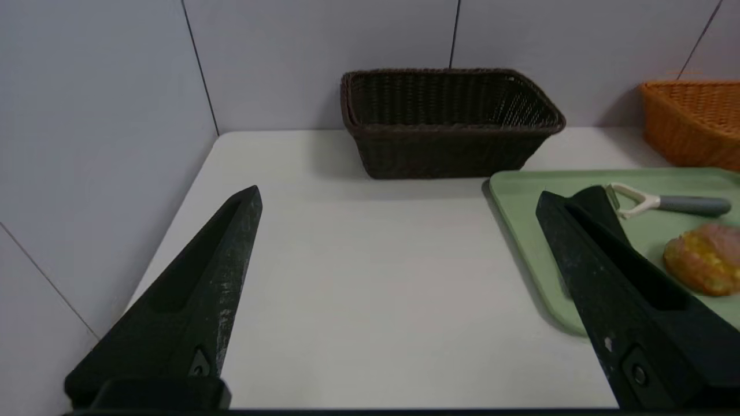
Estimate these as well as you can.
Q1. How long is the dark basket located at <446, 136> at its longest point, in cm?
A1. It measures roughly 28.5 cm.

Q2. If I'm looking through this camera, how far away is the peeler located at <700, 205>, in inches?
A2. Around 18.7 in.

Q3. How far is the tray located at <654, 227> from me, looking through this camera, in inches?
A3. Depth: 18.3 in.

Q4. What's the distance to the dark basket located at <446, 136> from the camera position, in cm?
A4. Somewhere near 46.1 cm.

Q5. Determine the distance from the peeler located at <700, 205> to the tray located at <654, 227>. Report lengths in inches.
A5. Around 2.9 in, point to point.

